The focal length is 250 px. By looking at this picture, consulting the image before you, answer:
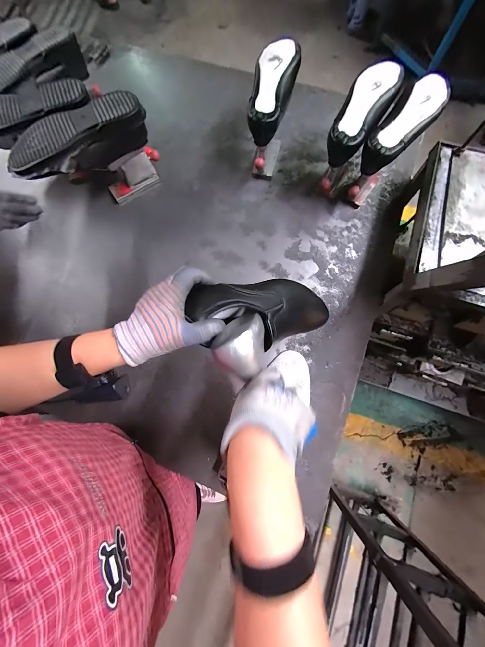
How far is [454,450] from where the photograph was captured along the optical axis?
117.6 cm

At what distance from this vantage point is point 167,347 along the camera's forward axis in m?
0.30

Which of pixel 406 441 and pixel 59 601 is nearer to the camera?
pixel 59 601

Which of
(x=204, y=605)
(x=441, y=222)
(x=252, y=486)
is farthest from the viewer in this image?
(x=204, y=605)

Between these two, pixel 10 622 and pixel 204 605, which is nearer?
pixel 10 622

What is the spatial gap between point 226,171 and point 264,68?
9.62 inches

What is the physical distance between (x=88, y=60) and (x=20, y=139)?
634 mm

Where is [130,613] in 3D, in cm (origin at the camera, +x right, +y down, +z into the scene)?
(-8.9, 23.1, 19.9)

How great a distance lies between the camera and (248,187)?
0.72m

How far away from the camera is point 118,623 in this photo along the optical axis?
18.3 cm

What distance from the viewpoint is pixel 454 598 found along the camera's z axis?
581 millimetres

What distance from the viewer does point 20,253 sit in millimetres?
732

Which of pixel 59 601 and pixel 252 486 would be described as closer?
pixel 59 601

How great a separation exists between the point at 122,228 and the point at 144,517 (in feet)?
2.25

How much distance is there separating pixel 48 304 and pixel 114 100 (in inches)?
20.45

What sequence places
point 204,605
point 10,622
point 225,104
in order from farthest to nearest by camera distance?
1. point 204,605
2. point 225,104
3. point 10,622

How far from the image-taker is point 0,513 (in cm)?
16.0

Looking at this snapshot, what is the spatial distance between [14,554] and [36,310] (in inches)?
26.70

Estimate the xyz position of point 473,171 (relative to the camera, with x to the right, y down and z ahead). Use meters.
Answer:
(0.548, -0.360, 0.592)

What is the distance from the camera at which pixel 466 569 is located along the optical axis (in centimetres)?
105.3

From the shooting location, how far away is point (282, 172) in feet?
2.40

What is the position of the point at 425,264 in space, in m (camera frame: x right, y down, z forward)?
(0.395, -0.127, 0.538)

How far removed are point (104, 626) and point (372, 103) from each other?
0.90 meters
